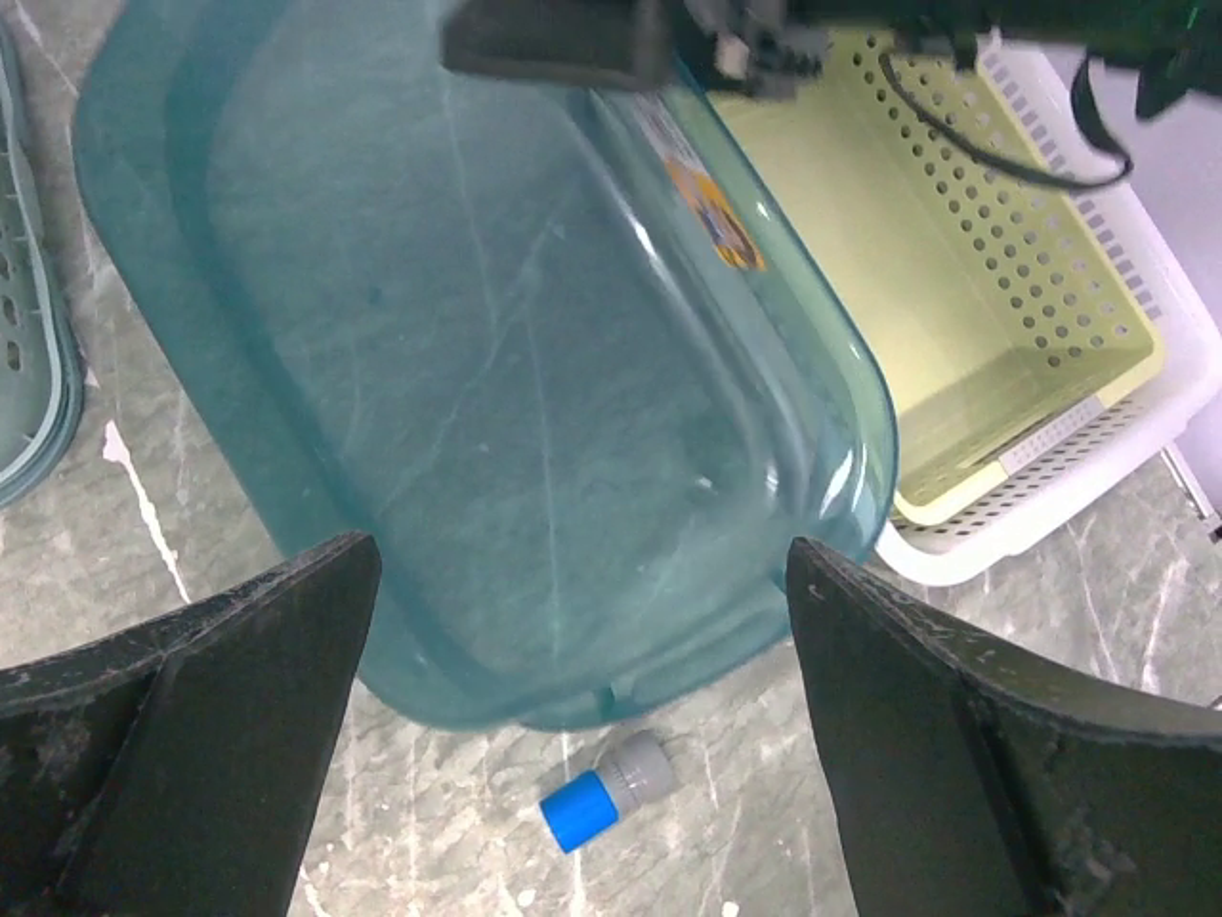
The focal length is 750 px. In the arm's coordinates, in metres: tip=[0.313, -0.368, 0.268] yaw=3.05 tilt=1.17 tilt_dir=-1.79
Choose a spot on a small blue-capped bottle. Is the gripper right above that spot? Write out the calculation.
Small blue-capped bottle: pixel (634, 774)
Going straight down, the gripper lands at: (485, 630)
Error right in the picture ≈ 0.072 m
Error up in the picture ≈ -0.068 m
Picture right, in the arm's axes = (cos(yaw), sin(yaw)) = (cos(3.05), sin(3.05)) = (-0.996, 0.091)
Picture up, in the arm's axes = (-sin(yaw), cos(yaw)) = (-0.091, -0.996)
Move = error right × picture right + error up × picture up = 0.072 × (-0.996, 0.091) + (-0.068) × (-0.091, -0.996) = (-0.066, 0.074) m
Target = tip + move = (0.313, -0.368) + (-0.066, 0.074) = (0.247, -0.294) m
Distance to move = √((-0.066)² + 0.074²) = 0.099 m
Lined up (within 0.02 m)? 0.099 ≥ 0.02, so no
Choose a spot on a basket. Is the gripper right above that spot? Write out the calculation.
Basket: pixel (1003, 325)
Going straight down, the gripper lands at: (485, 630)
Error right in the picture ≈ 0.327 m
Error up in the picture ≈ 0.200 m
Picture right, in the arm's axes = (cos(yaw), sin(yaw)) = (cos(3.05), sin(3.05)) = (-0.996, 0.091)
Picture up, in the arm's axes = (-sin(yaw), cos(yaw)) = (-0.091, -0.996)
Move = error right × picture right + error up × picture up = 0.327 × (-0.996, 0.091) + 0.200 × (-0.091, -0.996) = (-0.344, -0.169) m
Target = tip + move = (0.313, -0.368) + (-0.344, -0.169) = (-0.031, -0.537) m
Distance to move = √((-0.344)² + (-0.169)²) = 0.383 m
Lined up (within 0.02 m)? 0.383 ≥ 0.02, so no
